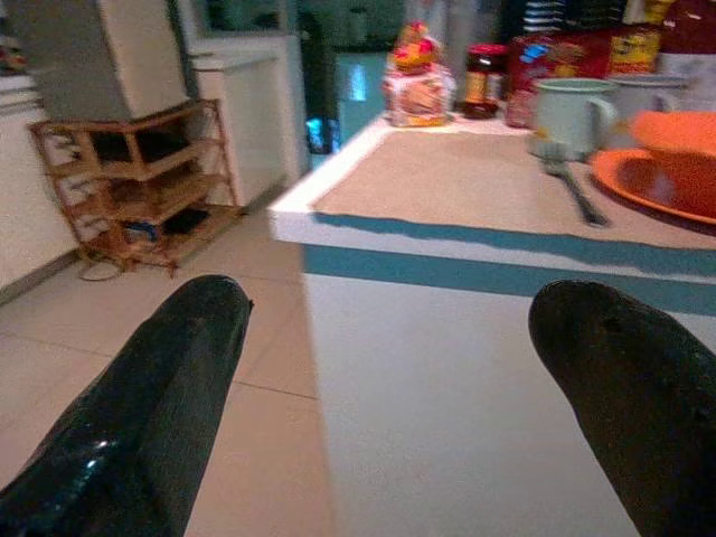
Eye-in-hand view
measured distance the beige mat at pixel column 470, row 186 to the fork at pixel column 576, row 190 (inches):
4
measured depth of pixel column 324, row 213 (inches):
16
spatial distance pixel column 340, row 488 to pixel column 405, row 264 (inches):
14
the fork at pixel column 576, row 190 depth estimate (inches):
16
pixel column 633, row 329 ↔ pixel column 689, row 62 distance (inches):
24
straight-line distance pixel column 324, row 213 to pixel column 401, row 165 (inches):
6
the beige mat at pixel column 470, row 186 distance from viewpoint (inches):
17
